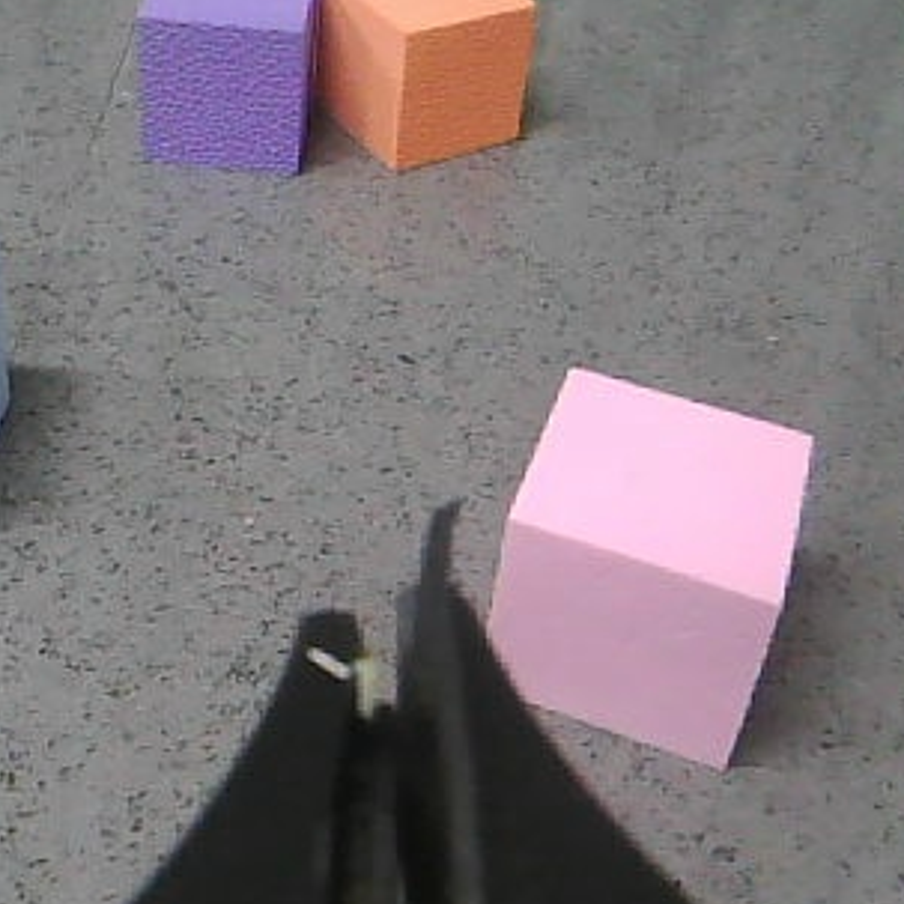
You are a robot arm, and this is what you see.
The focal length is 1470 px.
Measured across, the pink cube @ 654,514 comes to 6 centimeters.
